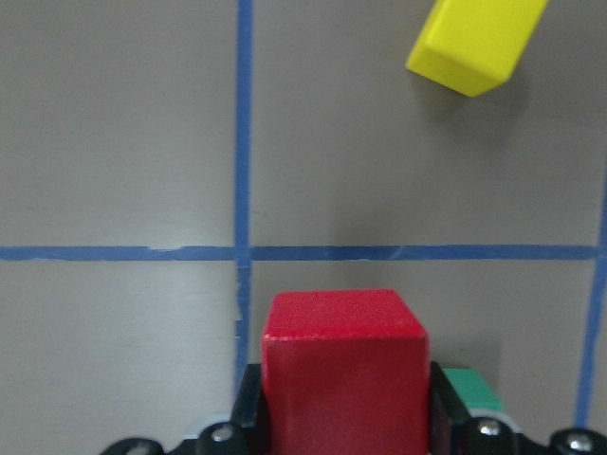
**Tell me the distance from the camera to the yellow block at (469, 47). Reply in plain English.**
The z-distance from the camera to the yellow block at (469, 47) is 23.4 centimetres.

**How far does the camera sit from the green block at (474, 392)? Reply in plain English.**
The distance between the lens and the green block at (474, 392) is 26.9 centimetres.

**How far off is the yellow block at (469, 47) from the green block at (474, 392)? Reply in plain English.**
The Euclidean distance from the green block at (474, 392) to the yellow block at (469, 47) measures 20.1 centimetres.

